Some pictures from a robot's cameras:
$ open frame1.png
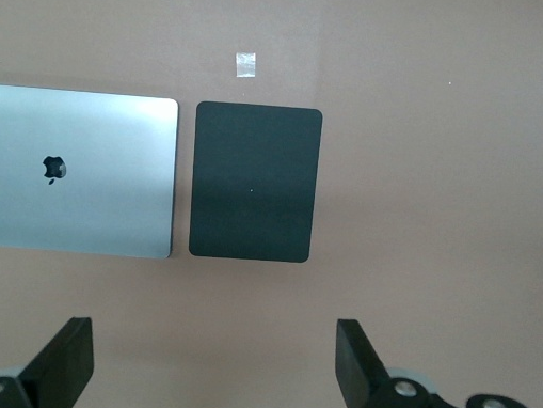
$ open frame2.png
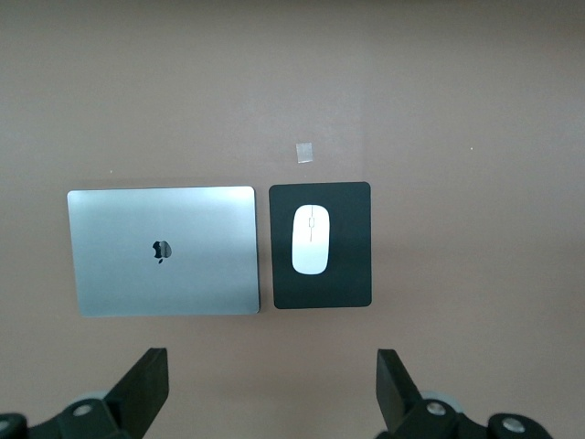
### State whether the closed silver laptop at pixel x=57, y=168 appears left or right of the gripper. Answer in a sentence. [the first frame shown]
Relative to the end effector, the closed silver laptop at pixel x=57, y=168 falls on the left.

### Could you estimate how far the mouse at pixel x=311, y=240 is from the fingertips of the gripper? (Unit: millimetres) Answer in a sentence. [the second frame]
The distance separating the mouse at pixel x=311, y=240 from the fingertips is 418 mm.

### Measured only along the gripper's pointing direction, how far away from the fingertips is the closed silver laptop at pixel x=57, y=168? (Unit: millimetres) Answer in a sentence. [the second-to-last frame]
Projected onto the approach axis, the distance from the fingertips to the closed silver laptop at pixel x=57, y=168 comes to 372 mm.

